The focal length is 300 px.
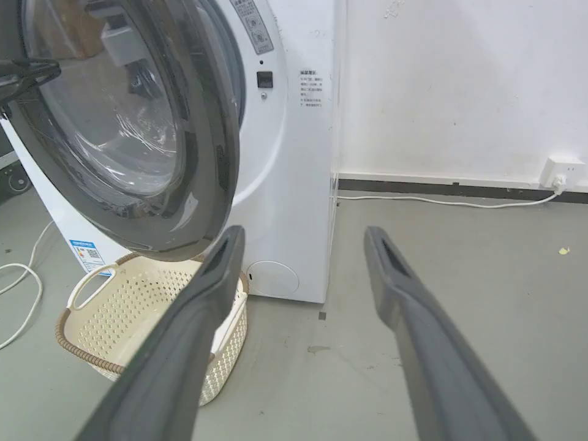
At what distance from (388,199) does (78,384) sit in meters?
0.970

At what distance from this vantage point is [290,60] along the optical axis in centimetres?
38.8

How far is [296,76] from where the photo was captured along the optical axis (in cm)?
39.8

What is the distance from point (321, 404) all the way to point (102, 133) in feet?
2.039

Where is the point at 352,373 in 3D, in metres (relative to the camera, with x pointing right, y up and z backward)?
(0.111, -0.292, -0.571)

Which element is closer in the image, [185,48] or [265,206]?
[185,48]

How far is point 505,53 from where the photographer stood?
78.1 cm

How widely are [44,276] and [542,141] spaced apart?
1510 mm

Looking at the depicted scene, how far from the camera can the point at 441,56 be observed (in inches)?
31.96

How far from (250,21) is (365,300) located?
596 mm

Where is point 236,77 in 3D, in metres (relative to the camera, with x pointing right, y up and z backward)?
(-0.084, 0.207, -0.431)

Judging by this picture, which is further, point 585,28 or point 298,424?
point 585,28

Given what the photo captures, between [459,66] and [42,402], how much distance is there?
4.069 feet

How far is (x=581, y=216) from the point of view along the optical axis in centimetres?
91.9

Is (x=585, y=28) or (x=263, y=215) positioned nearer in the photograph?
(x=263, y=215)

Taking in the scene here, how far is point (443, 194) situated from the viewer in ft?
3.405

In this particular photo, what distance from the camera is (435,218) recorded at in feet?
3.123

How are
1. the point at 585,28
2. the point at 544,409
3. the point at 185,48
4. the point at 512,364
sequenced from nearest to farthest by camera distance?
the point at 185,48 → the point at 544,409 → the point at 512,364 → the point at 585,28

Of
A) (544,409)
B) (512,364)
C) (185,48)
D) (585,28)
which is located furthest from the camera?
(585,28)

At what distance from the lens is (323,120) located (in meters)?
0.425

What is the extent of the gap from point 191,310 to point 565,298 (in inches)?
35.75

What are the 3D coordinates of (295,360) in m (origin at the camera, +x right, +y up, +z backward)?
(0.003, -0.279, -0.598)

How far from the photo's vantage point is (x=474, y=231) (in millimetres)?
889
